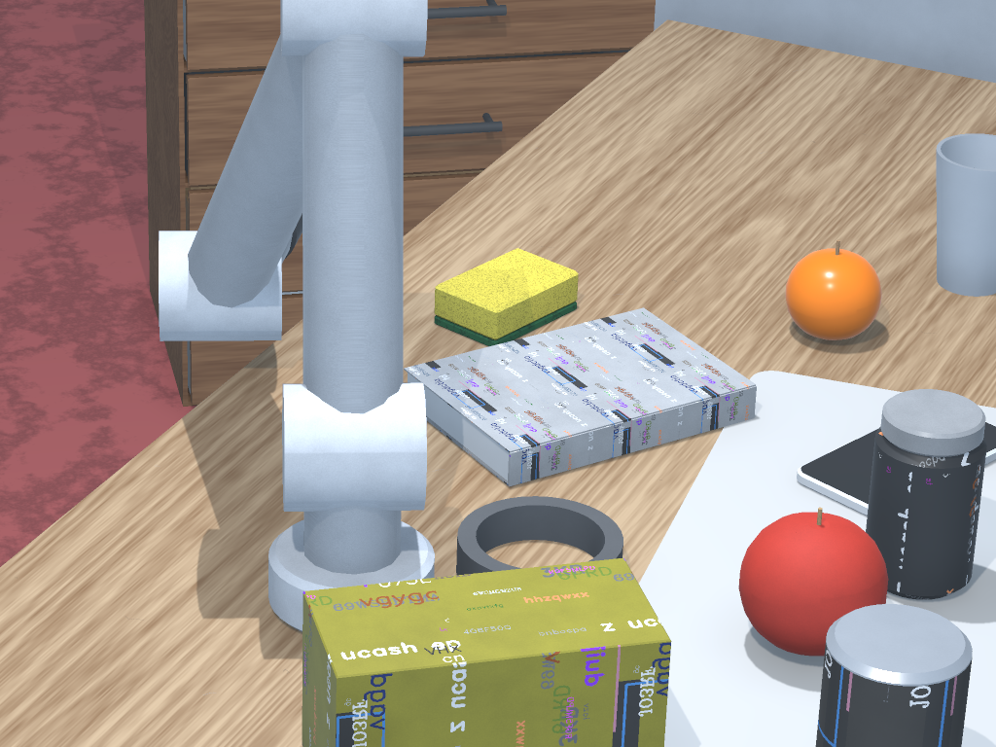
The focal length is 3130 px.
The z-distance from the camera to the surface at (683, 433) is 200 centimetres.
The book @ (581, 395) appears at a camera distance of 200 centimetres.
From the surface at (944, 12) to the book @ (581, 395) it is 72 centimetres.
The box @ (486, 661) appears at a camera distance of 158 centimetres.
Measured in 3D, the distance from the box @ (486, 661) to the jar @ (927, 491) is 34 centimetres.
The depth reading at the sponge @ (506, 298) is 211 centimetres.
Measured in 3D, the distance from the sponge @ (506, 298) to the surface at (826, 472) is 28 centimetres.
